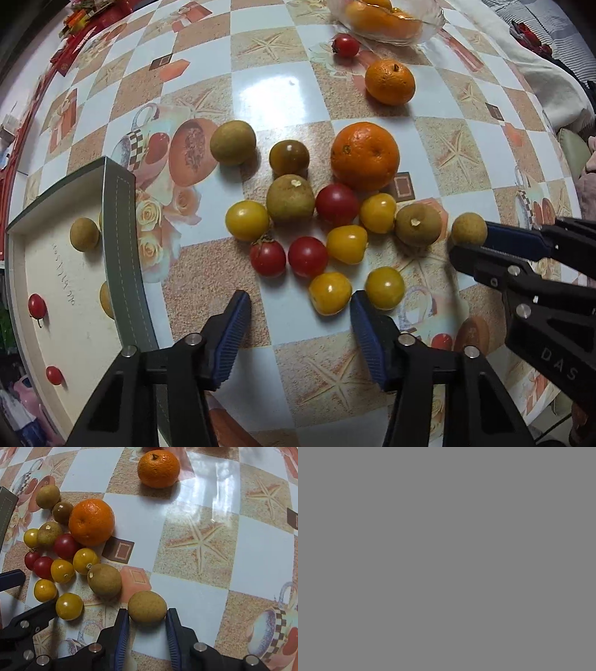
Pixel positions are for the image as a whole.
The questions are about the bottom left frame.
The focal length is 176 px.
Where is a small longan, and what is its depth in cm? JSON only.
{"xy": [147, 606], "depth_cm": 11.2}
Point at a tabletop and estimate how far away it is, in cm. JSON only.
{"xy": [207, 495], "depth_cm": 13.9}
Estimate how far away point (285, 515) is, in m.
0.123
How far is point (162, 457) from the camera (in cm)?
12.0
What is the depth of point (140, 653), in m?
0.130
